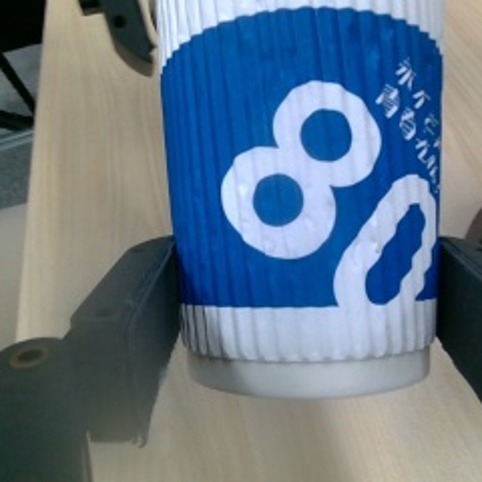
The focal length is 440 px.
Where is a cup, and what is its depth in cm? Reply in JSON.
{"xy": [302, 79], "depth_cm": 6.7}
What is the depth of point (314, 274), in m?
0.075
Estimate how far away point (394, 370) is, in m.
0.081
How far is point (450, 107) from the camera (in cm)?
27.6
